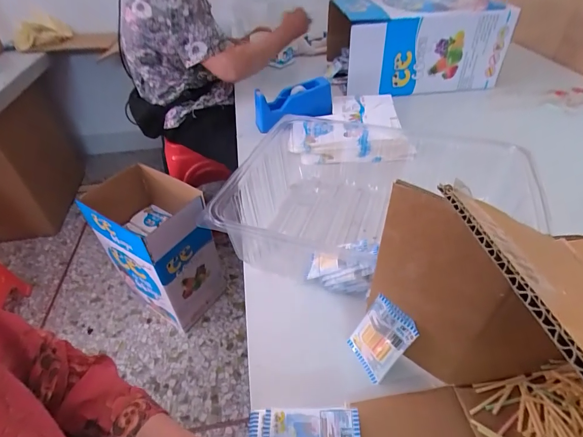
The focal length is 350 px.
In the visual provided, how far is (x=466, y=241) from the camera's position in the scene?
0.988ft

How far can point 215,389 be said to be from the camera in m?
1.059

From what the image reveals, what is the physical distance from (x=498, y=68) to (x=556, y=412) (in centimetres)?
99.2

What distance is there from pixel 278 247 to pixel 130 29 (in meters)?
0.766

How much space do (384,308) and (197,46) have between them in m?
0.776

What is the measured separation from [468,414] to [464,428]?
1.7 cm

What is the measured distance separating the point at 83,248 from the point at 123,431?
1375 millimetres

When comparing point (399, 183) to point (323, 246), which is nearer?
point (399, 183)

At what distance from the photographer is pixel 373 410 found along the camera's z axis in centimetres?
40.7

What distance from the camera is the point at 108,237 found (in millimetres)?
1000

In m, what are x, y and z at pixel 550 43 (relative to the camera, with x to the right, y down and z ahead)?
(0.923, -0.625, 1.248)

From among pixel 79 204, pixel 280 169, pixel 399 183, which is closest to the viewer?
pixel 399 183

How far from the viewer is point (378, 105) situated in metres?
0.858

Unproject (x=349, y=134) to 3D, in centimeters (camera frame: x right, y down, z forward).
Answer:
(12.9, -18.7, 77.9)

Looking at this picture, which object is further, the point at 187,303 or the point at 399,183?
the point at 187,303

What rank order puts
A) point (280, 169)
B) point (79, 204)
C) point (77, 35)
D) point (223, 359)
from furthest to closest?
1. point (77, 35)
2. point (223, 359)
3. point (79, 204)
4. point (280, 169)

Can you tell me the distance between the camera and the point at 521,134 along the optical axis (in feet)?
3.328

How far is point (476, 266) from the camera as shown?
1.009ft

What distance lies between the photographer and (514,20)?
96.5 centimetres

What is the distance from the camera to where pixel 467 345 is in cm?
37.1

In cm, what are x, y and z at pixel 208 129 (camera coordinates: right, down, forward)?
(-23.7, -25.3, 99.4)

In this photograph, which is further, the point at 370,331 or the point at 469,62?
the point at 469,62

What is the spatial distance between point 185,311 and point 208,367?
198mm
